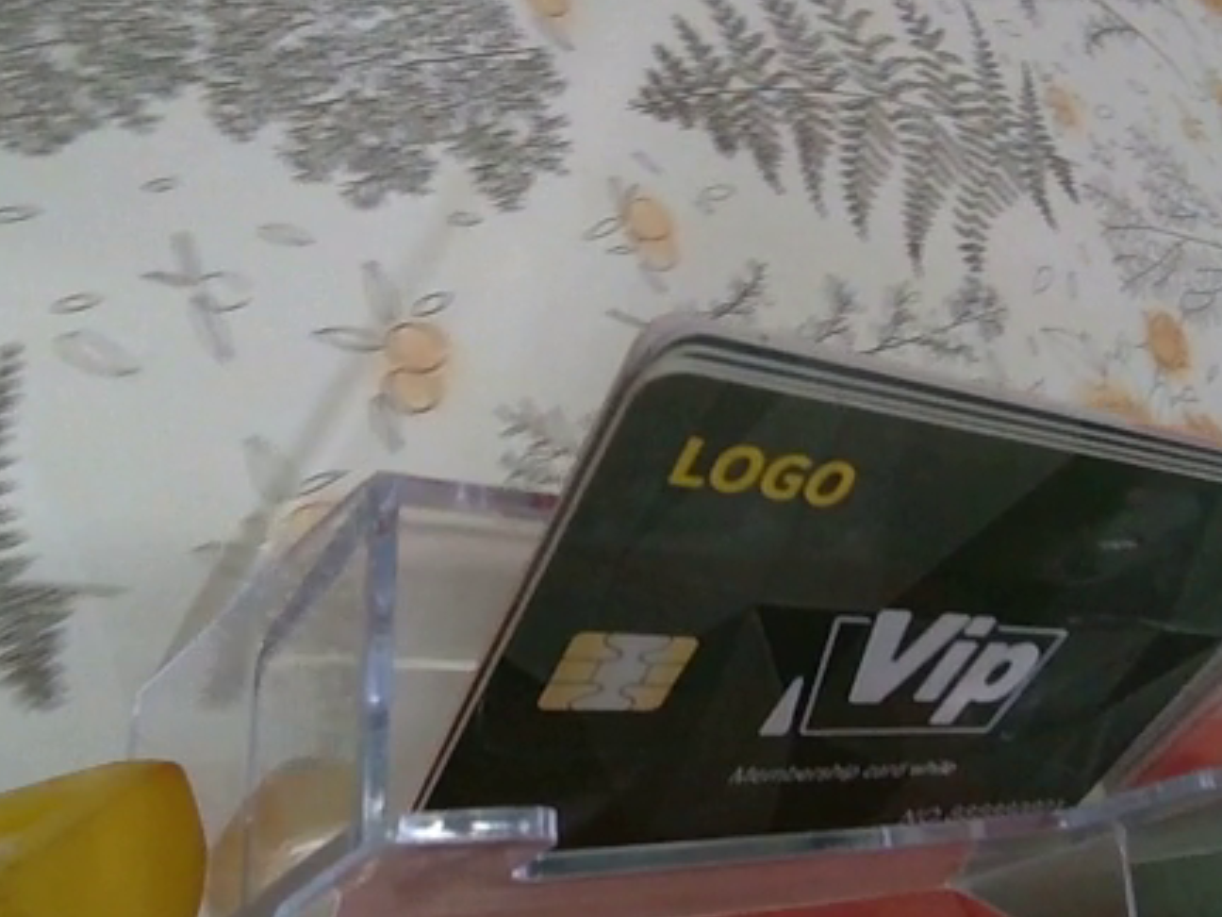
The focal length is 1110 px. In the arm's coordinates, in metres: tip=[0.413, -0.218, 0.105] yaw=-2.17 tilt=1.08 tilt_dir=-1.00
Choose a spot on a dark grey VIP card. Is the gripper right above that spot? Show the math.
Dark grey VIP card: pixel (810, 615)
Where the gripper would land: (702, 817)
Offset right in the image ~ -0.001 m
Offset up in the image ~ 0.014 m
Image right, in the arm's axes = (cos(yaw), sin(yaw)) = (cos(-2.17), sin(-2.17)) = (-0.564, -0.826)
Image up, in the arm's axes = (-sin(yaw), cos(yaw)) = (0.826, -0.564)
Move = offset right * image right + offset up * image up = -0.001 * (-0.564, -0.826) + 0.014 * (0.826, -0.564) = (0.012, -0.007) m
Target = tip + move = (0.413, -0.218) + (0.012, -0.007) = (0.425, -0.225) m
Distance to move = sqrt(0.012**2 + (-0.007)**2) = 0.014 m
Lined up (within 0.02 m)? 0.014 < 0.02, so yes
